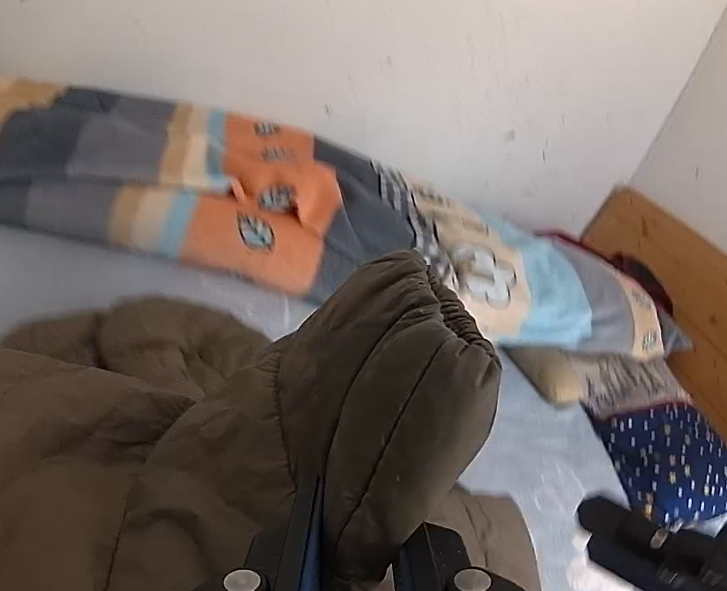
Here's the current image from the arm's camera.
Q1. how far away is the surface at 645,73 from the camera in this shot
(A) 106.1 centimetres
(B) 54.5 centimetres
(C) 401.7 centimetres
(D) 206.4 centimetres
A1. A

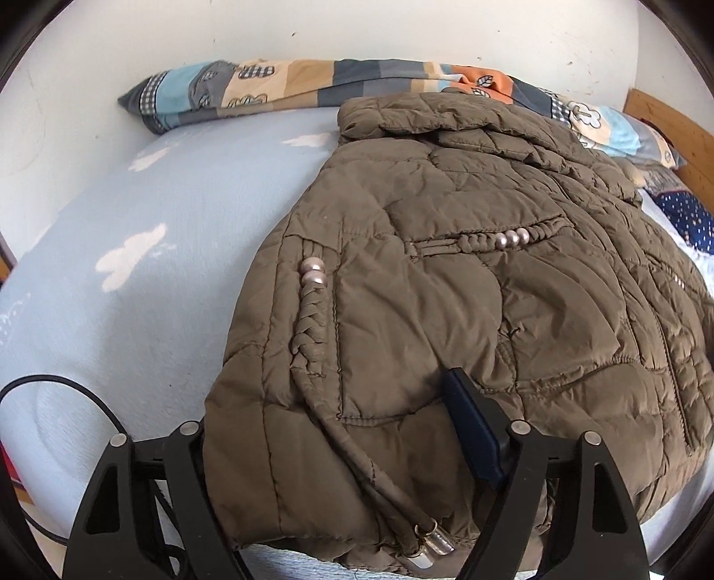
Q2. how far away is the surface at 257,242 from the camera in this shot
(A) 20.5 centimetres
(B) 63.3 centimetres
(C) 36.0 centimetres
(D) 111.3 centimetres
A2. A

